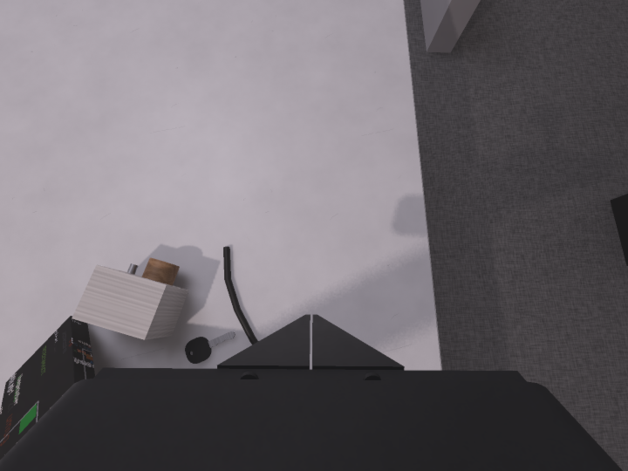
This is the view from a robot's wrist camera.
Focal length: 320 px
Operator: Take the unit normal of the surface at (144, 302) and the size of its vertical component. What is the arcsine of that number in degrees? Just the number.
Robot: 90
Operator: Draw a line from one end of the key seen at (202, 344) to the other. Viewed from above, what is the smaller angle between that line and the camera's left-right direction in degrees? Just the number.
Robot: 24
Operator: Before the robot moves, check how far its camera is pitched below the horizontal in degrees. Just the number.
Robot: 76
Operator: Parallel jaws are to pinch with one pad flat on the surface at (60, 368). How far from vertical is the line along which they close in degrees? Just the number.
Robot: 43
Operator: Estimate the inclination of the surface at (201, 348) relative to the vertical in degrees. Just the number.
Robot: 90
